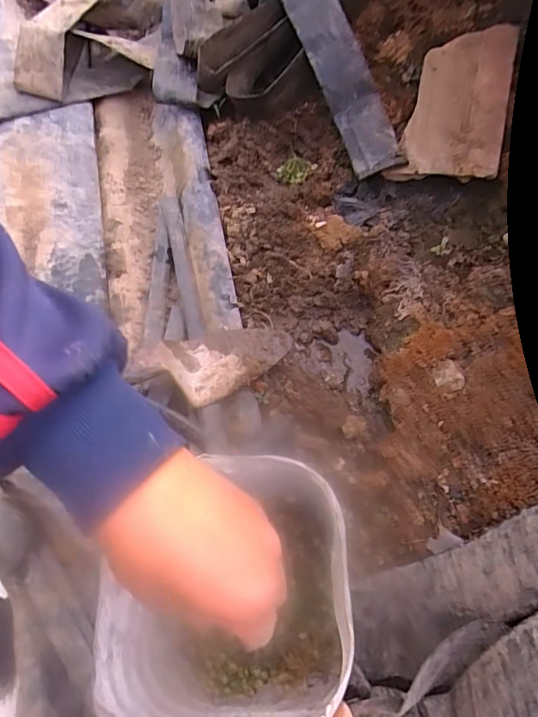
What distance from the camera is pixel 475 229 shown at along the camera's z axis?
56.0cm

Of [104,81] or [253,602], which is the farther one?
[104,81]

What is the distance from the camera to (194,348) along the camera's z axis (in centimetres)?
56.2

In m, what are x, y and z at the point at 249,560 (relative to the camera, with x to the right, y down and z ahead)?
(-0.009, 0.090, 0.221)

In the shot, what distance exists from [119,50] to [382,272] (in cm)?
50.2

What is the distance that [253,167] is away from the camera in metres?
0.65

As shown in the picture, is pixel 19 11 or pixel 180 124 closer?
pixel 180 124

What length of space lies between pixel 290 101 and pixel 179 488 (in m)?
0.60

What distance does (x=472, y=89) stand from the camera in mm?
558

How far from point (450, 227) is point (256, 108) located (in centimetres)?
30.4

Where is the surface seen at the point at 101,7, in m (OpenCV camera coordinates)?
(-0.243, -0.509, 0.720)

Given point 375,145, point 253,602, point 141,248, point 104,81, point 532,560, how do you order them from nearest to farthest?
point 253,602, point 532,560, point 375,145, point 141,248, point 104,81

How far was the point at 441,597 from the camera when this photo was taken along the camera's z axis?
1.442 ft

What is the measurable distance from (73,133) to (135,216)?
14.4 centimetres

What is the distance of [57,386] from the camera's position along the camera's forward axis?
0.630 ft

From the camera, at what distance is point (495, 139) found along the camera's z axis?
1.767 feet

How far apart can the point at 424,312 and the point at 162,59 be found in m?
0.51

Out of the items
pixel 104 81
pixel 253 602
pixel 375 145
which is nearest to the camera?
pixel 253 602

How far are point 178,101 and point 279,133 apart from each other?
14.2 cm

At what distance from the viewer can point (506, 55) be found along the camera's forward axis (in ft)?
1.80

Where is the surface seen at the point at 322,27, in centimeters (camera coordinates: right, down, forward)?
(6.5, -40.2, 60.3)

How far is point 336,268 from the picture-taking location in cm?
58.1

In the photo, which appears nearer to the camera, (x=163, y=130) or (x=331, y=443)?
(x=331, y=443)
